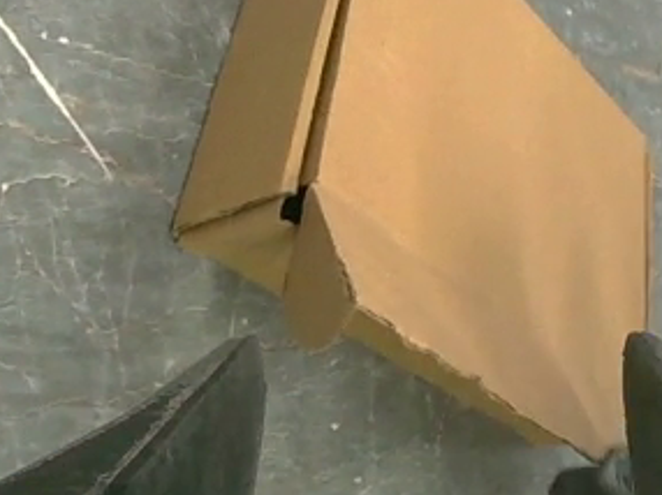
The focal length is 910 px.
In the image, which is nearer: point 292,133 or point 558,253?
point 292,133

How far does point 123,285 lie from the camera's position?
0.326 m

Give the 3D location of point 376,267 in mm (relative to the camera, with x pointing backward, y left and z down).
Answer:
(-312, -16, 7)

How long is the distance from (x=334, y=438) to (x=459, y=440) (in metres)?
0.087

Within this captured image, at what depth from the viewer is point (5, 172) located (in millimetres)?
304

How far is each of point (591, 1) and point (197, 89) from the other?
1.312ft

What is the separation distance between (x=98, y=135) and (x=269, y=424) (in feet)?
0.415

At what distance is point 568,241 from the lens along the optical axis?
0.435 metres

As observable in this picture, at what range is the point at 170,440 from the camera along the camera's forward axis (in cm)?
10.4

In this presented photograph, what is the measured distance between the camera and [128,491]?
91 millimetres

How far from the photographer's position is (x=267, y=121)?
0.329 metres

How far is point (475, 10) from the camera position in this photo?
40.9cm

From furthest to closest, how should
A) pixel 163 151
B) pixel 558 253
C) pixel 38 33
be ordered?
pixel 558 253
pixel 163 151
pixel 38 33

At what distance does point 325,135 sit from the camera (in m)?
0.314

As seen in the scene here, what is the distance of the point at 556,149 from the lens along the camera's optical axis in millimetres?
445

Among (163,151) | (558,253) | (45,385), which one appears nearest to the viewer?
(45,385)

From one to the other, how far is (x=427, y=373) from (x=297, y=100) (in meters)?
0.153

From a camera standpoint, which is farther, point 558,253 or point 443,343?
point 558,253

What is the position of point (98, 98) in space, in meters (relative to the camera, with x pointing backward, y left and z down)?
(-0.334, 0.082, -0.053)

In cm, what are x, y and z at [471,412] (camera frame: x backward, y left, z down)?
(-45.3, -7.1, 8.4)

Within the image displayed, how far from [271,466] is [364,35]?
0.169m

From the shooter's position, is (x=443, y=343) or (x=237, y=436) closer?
(x=237, y=436)

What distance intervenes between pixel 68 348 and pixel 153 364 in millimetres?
33
